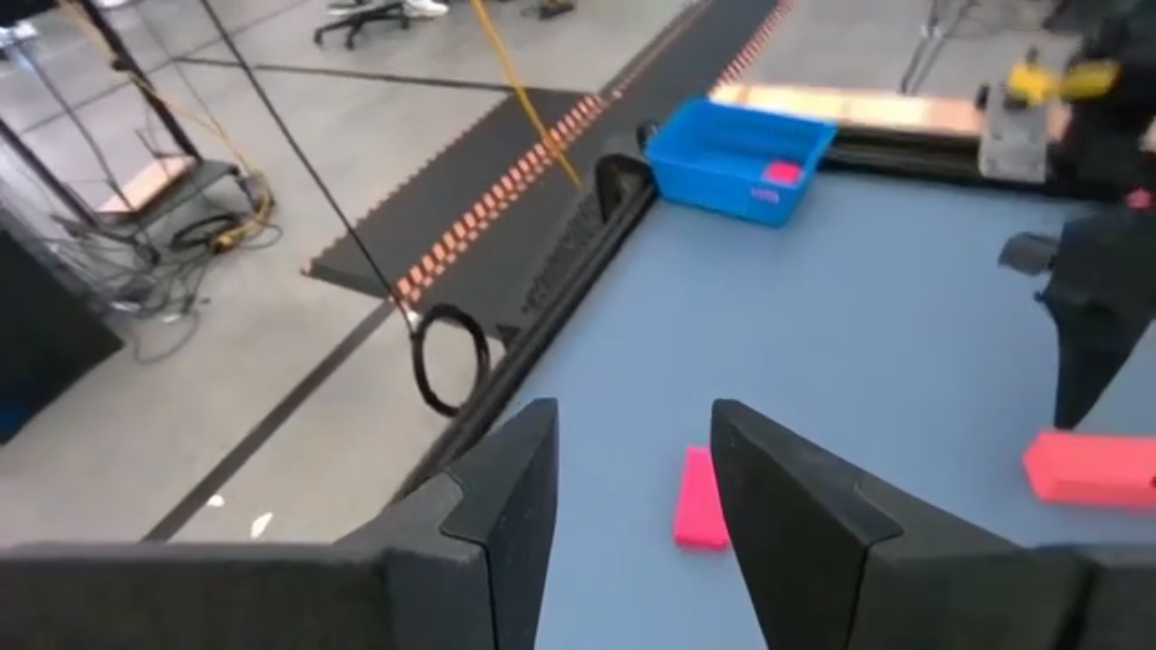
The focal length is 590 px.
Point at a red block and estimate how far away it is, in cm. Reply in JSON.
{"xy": [699, 524], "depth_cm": 34.5}
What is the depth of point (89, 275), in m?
2.219
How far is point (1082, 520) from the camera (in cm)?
32.5
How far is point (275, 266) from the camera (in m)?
2.178
